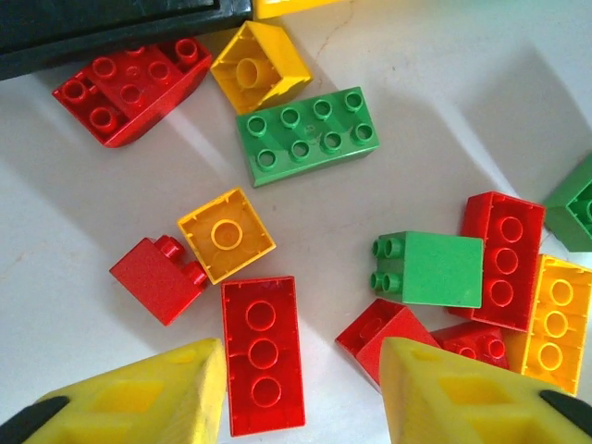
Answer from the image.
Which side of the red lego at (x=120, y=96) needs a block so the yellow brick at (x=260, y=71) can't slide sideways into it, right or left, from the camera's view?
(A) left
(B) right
B
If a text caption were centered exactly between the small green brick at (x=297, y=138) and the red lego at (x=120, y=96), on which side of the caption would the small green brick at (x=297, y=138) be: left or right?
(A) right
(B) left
A
